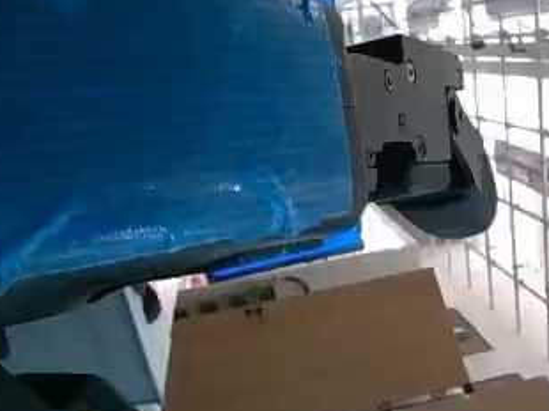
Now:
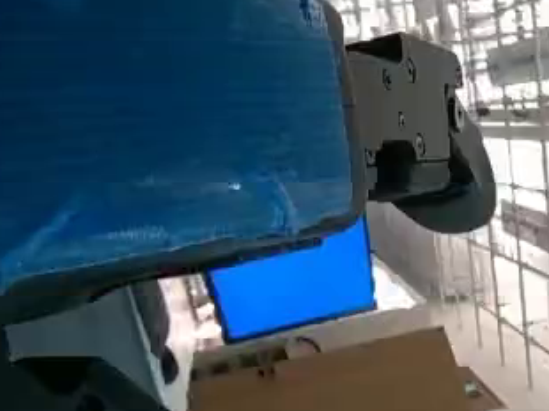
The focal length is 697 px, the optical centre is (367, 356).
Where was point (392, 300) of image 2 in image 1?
[382, 241]
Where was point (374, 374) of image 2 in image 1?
[362, 315]
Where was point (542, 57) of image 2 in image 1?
out of view
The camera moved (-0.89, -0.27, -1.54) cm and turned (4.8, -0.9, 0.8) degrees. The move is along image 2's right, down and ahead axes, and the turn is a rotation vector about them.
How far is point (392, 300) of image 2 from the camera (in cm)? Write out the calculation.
In image 1: (382, 241)
Lens distortion: small
Without the rotation = (382, 241) rotated by (-4.8, 0.9, -0.8) degrees = (392, 300)
Parallax in x = 392 − 392 = 0 px, too small to triangulate
Depth by eye ≈ 505.2 cm
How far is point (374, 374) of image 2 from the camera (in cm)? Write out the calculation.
In image 1: (362, 315)
Lens distortion: small
Without the rotation = (362, 315) rotated by (-4.8, 0.9, -0.8) degrees = (373, 373)
Parallax in x = 373 − 374 = -1 px, too small to triangulate
Depth by eye ≈ 447.0 cm
